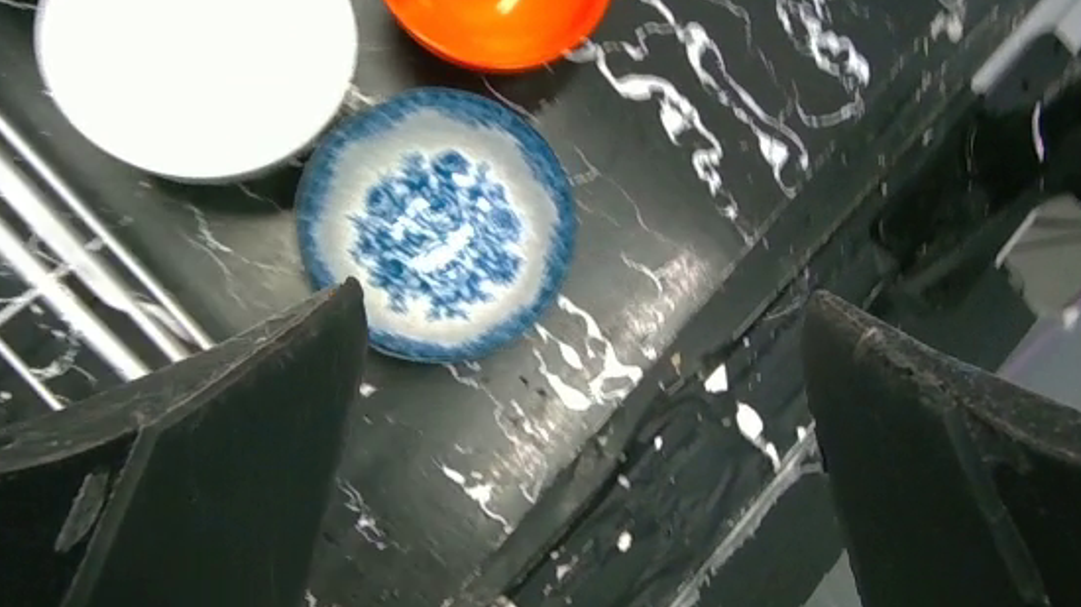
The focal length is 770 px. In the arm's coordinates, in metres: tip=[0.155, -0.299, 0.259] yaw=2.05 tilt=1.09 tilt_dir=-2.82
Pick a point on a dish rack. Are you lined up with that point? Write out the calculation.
Dish rack: at (73, 319)
Where the gripper would land if lowered vertically: (462, 337)
Error right in the picture ≈ -0.167 m
Error up in the picture ≈ 0.008 m
Picture right, in the arm's axes = (cos(yaw), sin(yaw)) = (cos(2.05), sin(2.05)) = (-0.461, 0.887)
Picture up, in the arm's axes = (-sin(yaw), cos(yaw)) = (-0.887, -0.461)
Move = error right × picture right + error up × picture up = -0.167 × (-0.461, 0.887) + 0.008 × (-0.887, -0.461) = (0.070, -0.152) m
Goal = tip + move = (0.155, -0.299) + (0.070, -0.152) = (0.225, -0.451) m
Length of the move = √(0.070² + (-0.152)²) = 0.167 m
Lined up (within 0.02 m)? 0.167 ≥ 0.02, so no
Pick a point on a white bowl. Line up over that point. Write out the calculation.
White bowl: at (199, 34)
Where the gripper would land if lowered vertically: (462, 337)
Error right in the picture ≈ -0.114 m
Error up in the picture ≈ 0.120 m
Picture right, in the arm's axes = (cos(yaw), sin(yaw)) = (cos(2.05), sin(2.05)) = (-0.461, 0.887)
Picture up, in the arm's axes = (-sin(yaw), cos(yaw)) = (-0.887, -0.461)
Move = error right × picture right + error up × picture up = -0.114 × (-0.461, 0.887) + 0.120 × (-0.887, -0.461) = (-0.054, -0.156) m
Goal = tip + move = (0.155, -0.299) + (-0.054, -0.156) = (0.101, -0.455) m
Length of the move = √((-0.054)² + (-0.156)²) = 0.165 m
Lined up before moving (within 0.02 m)? 0.165 ≥ 0.02, so no
